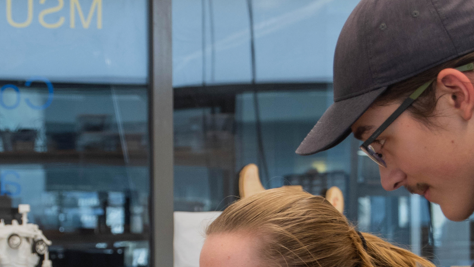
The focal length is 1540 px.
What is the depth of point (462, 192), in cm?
144.4
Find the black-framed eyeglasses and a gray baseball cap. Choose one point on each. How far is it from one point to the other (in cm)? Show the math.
Black-framed eyeglasses: at (394, 116), depth ≈ 143.2 cm
Gray baseball cap: at (403, 41), depth ≈ 140.7 cm
Difference across the image ≈ 6.6 cm
Depth difference = 143.2 - 140.7 = 2.5 cm
Straight-line distance = sqrt(difference across the image^2 + depth difference^2) = sqrt(6.6^2 + 2.5^2) = 7.1 cm
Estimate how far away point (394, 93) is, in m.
1.427
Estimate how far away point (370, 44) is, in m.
1.425
